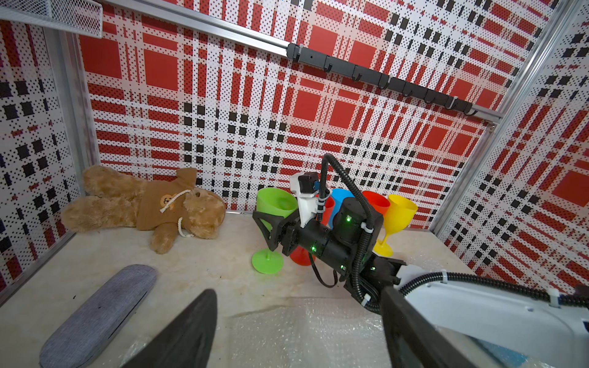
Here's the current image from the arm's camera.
How far should the end effector advance along its axis to be level with the grey pouch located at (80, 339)?
[1] 9.8 cm
[2] 17.2 cm
1
Find the gripper displacement, left-right and up-down in the camera view, that aligns it with the grey pouch.
[1] 29.5 cm left / 21.7 cm down
[2] 29.5 cm right / 21.7 cm up
[3] 29.5 cm right / 21.7 cm down
[4] 29.5 cm left / 21.7 cm up
1
How far above or below the gripper's pointing line does the bubble wrap sheet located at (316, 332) sit in the in-hand camera?
[1] 33.2 cm up
[2] 33.2 cm down
2
Where does the bubble wrap sheet sit laterally compared with the fingertips?
[1] 3.5 cm right
[2] 3.5 cm left
1
How far ahead, along the approach direction, is the bubble wrap sheet from the gripper fingers?
[1] 4.3 cm
[2] 16.9 cm
[3] 2.1 cm
[4] 8.5 cm
2
